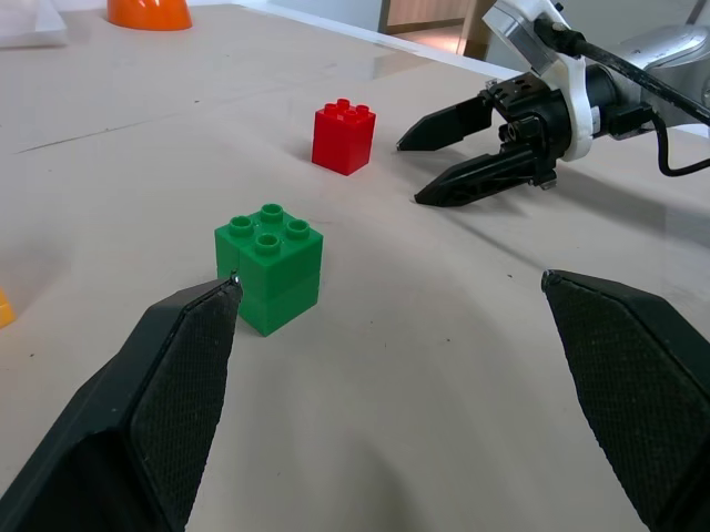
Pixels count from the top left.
In terms of distance to the camera, between the green cube seen at (270, 262) and the red cube seen at (342, 135) the larger belongs to the red cube.
In terms of distance to the camera, between pixel (195, 274) and pixel (130, 67) the larger belongs to pixel (130, 67).
In terms of distance to the camera, between pixel (87, 308) and pixel (172, 399) the larger belongs to pixel (87, 308).
In terms of distance to the camera, between pixel (350, 481) and pixel (229, 112) the larger belongs to pixel (229, 112).
Pixel (399, 338) is at a depth of 19 cm.
Straight-line distance, the green cube seen at (270, 262) to the red cube seen at (342, 135): 15 cm.
Pixel (130, 67) and pixel (399, 338) are 42 cm apart.
